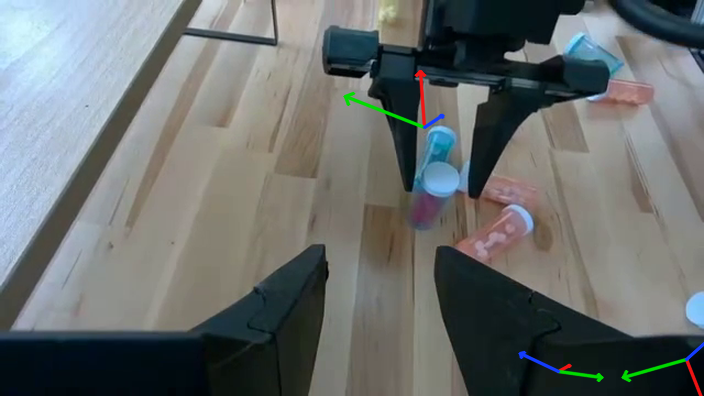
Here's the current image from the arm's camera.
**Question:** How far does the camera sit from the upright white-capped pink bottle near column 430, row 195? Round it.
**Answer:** 26 cm.

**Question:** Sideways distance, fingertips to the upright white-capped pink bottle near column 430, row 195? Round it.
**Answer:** 4 cm right.

